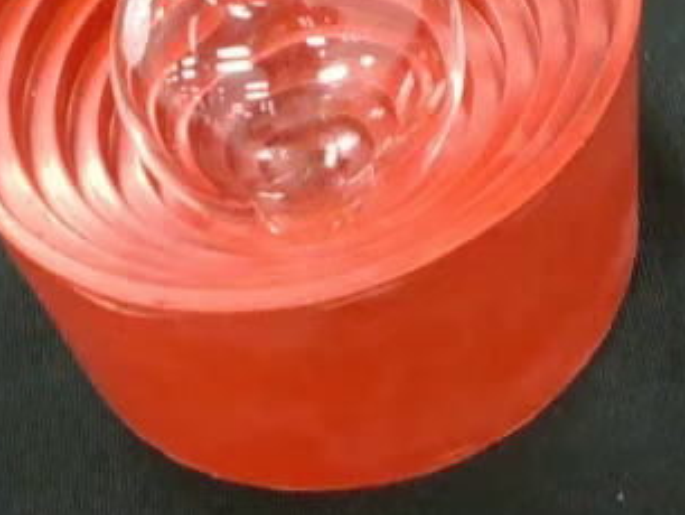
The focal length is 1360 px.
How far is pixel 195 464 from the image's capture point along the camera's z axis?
19.9cm

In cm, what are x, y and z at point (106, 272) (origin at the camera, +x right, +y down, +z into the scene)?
(-2.9, 0.2, 16.7)

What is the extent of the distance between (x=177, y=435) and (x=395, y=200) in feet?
0.151

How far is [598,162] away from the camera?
0.170 metres

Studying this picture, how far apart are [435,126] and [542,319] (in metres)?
0.029

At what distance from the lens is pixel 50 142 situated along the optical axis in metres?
0.188

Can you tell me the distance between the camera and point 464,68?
0.614 feet

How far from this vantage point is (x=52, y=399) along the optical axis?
0.211 meters

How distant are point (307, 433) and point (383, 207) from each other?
3.2 cm

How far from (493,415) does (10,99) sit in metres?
0.080

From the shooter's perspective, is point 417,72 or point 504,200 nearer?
point 504,200

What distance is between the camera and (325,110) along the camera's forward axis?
0.182 m

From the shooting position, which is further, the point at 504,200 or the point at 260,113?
the point at 260,113

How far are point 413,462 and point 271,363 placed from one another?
0.034 m

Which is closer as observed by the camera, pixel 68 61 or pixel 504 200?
pixel 504 200

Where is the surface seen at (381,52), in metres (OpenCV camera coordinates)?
(0.005, -0.027, 0.180)

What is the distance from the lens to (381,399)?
0.177m

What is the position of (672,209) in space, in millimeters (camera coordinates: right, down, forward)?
(50, -7, 213)

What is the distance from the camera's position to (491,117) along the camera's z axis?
18.4cm

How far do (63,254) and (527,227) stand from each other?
2.24 inches

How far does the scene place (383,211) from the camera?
0.184 m
